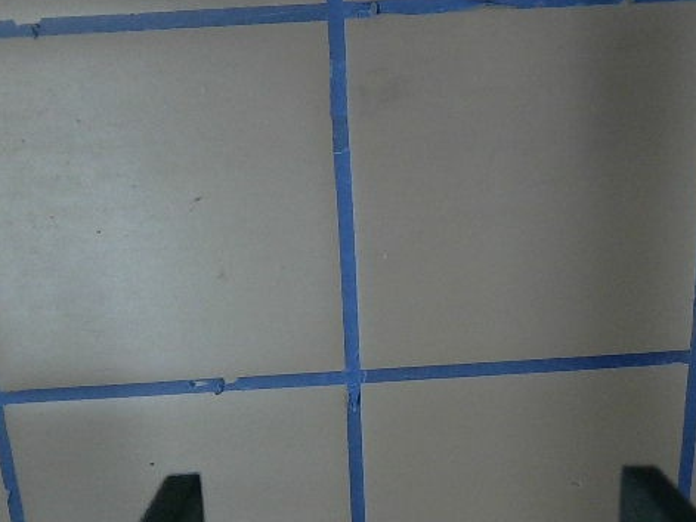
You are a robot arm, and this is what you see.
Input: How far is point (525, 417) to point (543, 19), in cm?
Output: 26.9 centimeters
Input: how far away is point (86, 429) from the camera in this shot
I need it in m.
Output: 0.486 meters
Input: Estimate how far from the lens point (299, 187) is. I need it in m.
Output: 0.440 meters
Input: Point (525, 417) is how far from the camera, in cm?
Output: 49.0 centimeters
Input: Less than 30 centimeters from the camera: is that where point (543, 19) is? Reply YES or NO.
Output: NO
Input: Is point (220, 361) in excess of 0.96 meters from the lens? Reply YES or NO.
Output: NO
